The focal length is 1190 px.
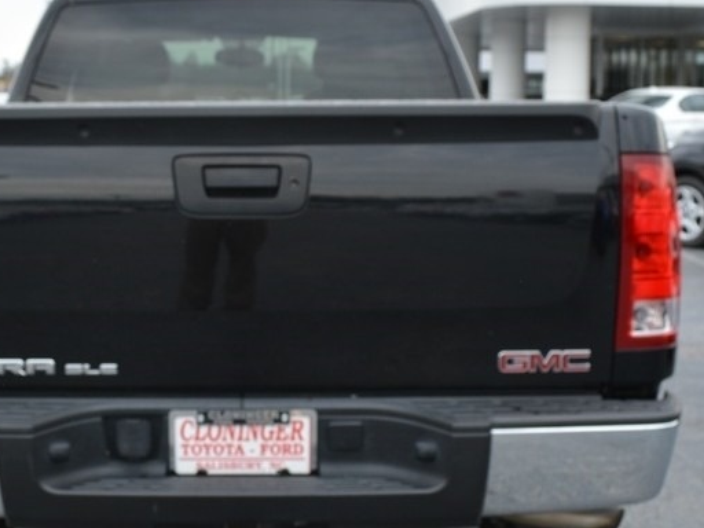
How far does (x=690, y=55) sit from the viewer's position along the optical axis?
4391cm

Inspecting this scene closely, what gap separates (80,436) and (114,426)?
0.08 meters

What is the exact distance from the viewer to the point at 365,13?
463 centimetres

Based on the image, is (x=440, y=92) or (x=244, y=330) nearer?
(x=244, y=330)

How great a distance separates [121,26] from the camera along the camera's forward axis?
447 centimetres

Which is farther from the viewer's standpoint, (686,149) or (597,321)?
(686,149)

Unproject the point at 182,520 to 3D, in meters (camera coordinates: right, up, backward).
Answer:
(-0.40, -0.61, -2.83)

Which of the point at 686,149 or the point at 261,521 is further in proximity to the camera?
the point at 686,149

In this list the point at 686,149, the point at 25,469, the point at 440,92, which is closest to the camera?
the point at 25,469

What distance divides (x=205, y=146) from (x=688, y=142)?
390 inches

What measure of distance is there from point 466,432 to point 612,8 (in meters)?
34.3

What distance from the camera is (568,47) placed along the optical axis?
114 ft

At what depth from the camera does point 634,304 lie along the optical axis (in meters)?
3.00

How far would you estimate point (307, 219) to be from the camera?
2.86m

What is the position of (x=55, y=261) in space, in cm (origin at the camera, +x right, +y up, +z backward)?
(-72, 0, -284)

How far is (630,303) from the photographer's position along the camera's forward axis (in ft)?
9.85

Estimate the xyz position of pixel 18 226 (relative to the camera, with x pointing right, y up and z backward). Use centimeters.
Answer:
(-81, 9, -282)

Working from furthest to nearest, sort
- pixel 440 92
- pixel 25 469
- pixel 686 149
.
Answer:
pixel 686 149 > pixel 440 92 > pixel 25 469

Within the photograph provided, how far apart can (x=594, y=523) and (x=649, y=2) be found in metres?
32.5

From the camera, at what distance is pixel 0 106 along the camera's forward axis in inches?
112

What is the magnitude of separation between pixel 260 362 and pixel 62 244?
1.84ft

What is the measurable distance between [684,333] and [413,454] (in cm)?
577

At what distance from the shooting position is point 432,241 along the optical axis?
9.54 ft
